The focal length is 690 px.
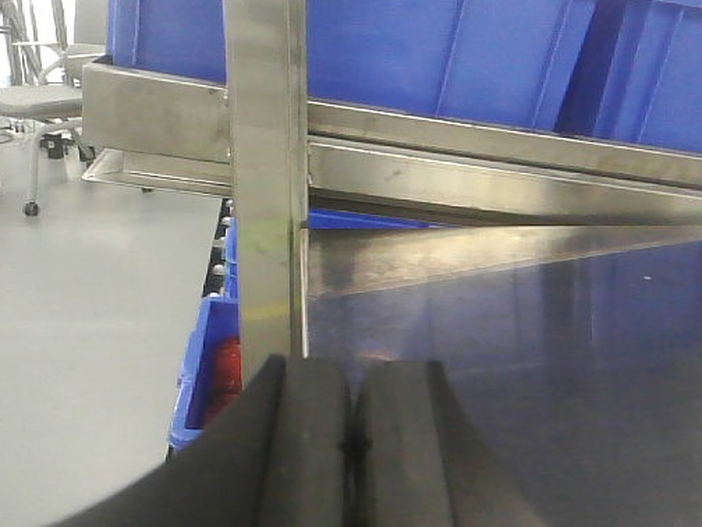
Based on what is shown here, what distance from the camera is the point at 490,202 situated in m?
0.62

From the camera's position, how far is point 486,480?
8.4cm

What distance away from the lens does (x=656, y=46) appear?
2.158 ft

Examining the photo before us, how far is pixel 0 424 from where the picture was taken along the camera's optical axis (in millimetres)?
1553

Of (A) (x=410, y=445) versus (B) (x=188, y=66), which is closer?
(A) (x=410, y=445)

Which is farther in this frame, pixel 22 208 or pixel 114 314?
pixel 22 208

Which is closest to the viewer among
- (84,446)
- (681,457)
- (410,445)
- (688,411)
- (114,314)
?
(410,445)

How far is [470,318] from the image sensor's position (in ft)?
1.47

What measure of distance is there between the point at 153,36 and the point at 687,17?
0.49 m

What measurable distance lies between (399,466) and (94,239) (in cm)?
262.1

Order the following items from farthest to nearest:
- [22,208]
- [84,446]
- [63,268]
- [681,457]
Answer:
[22,208]
[63,268]
[84,446]
[681,457]

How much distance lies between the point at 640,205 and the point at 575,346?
28.1cm

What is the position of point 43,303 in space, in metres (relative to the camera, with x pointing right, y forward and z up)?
(-0.931, 2.076, -0.120)

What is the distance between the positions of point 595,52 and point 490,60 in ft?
0.41

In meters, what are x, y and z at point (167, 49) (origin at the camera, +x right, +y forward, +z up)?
(-0.168, 0.624, 0.196)

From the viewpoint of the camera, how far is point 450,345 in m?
0.41

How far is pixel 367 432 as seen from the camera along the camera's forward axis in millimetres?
94

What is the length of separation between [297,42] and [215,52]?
0.410 feet

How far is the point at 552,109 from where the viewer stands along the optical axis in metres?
0.69

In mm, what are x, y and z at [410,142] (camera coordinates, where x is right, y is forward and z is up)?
(54, 627, 110)

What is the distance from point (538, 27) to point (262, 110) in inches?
11.44

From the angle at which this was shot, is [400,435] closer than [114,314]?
Yes

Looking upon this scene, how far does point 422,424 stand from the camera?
0.311ft
